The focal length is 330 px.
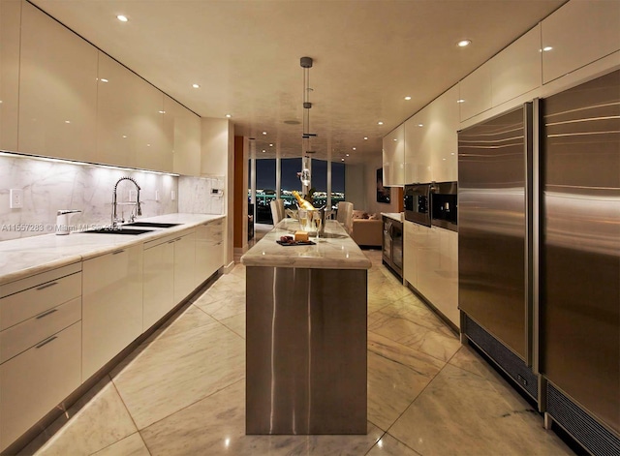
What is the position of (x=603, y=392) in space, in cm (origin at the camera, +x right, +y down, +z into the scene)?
(128, 72, 143)

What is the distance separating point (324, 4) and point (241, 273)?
162 inches

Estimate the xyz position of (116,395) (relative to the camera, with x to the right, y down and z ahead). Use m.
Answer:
(-1.22, 1.06, 2.06)

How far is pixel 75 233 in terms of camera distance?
2.65 metres

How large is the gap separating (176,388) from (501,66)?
3.24m

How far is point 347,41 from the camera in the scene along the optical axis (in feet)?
8.15

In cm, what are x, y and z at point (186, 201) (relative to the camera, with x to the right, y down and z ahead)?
(-191, -40, 505)

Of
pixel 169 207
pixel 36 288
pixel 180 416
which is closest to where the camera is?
pixel 36 288

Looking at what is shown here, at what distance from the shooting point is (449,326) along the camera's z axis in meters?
3.21

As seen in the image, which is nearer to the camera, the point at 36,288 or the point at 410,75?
the point at 36,288

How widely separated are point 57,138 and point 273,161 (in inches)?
379

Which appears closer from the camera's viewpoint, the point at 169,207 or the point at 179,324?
the point at 179,324

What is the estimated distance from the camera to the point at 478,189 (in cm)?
246

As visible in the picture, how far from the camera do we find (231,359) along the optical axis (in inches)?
100

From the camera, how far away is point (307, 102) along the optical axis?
13.5 ft

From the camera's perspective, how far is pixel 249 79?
3332 millimetres

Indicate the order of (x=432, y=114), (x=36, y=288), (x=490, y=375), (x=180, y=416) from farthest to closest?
(x=432, y=114) → (x=490, y=375) → (x=180, y=416) → (x=36, y=288)

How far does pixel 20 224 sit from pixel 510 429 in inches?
131

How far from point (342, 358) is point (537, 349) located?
1.11 meters

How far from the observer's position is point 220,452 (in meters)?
1.61

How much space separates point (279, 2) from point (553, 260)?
7.09ft

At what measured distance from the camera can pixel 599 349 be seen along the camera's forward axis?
1.45 m

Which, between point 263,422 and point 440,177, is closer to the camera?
point 263,422
